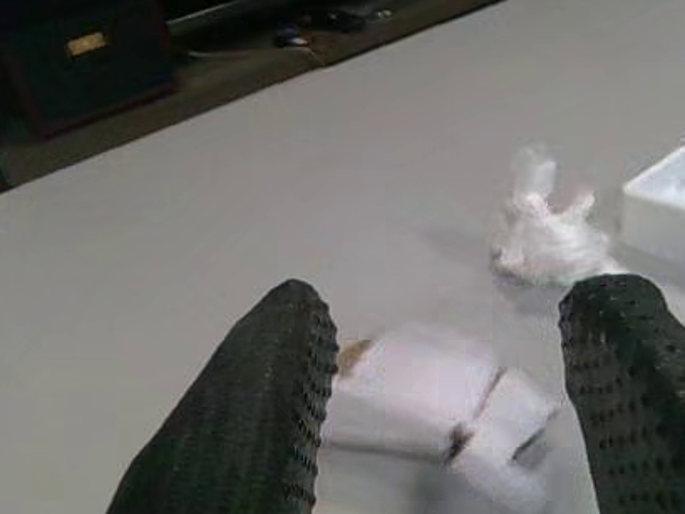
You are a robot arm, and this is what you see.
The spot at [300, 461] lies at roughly 0.076 m from the camera.
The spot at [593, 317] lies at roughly 0.089 m from the camera.
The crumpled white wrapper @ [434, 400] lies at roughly 0.242 m from the camera.
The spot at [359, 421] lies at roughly 0.244 m from the camera.
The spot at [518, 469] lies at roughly 0.223 m from the camera.
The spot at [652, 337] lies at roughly 0.075 m from the camera.
